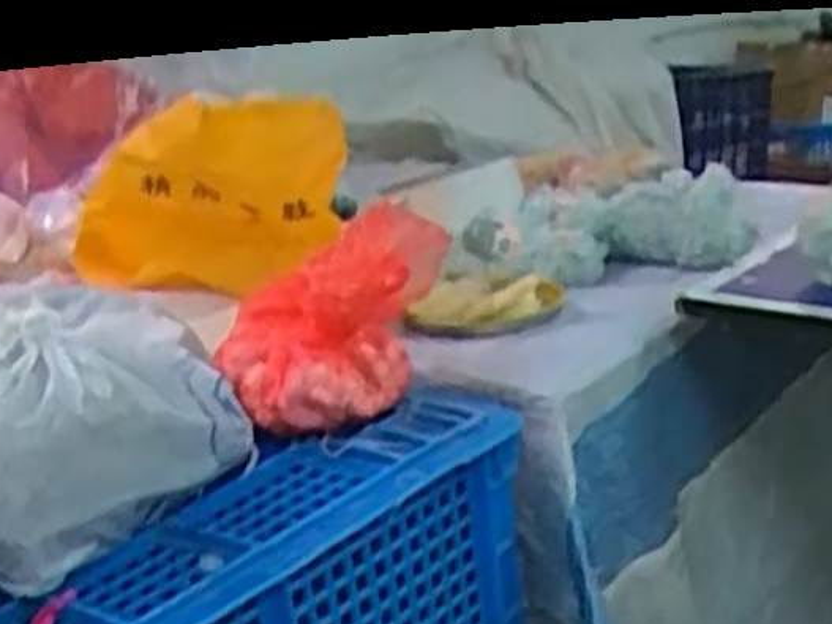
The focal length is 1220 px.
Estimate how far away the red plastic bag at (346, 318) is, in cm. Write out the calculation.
Endpoints: (237, 396), (450, 238)
Real size ≈ 17.5 cm
Size in pixels = √((450 − 237)² + (396 − 238)²) = 265 px
Depth = focal length × real size ÷ size in pixels = 1220 × 17.5 ÷ 265 = 80.6 cm
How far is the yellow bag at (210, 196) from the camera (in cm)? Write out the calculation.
Endpoints: (78, 221), (341, 221)
Real size ≈ 20.3 cm
Size in pixels = 341 − 78 = 263 px
Depth = focal length × real size ÷ size in pixels = 1220 × 20.3 ÷ 263 = 94.2 cm
